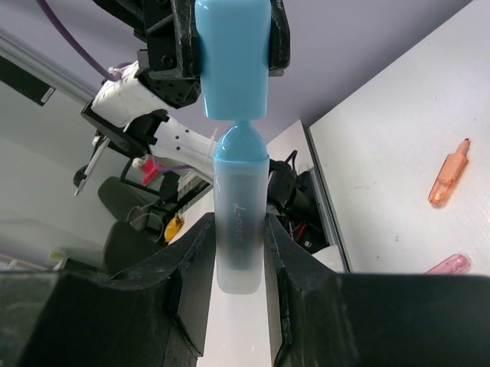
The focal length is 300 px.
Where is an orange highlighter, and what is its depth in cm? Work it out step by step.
Pixel: (449, 182)
Edge pixels: (434, 207), (467, 137)
Size in the image = sqrt((467 - 434)^2 + (207 - 137)^2) = 77 px
Physical size ≈ 11.9 cm
Distance from the camera = focal length * physical size / size in the image = 300 * 11.9 / 77 = 46.4 cm
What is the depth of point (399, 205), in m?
0.48
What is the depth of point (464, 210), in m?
0.40
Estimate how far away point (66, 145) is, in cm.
243.1
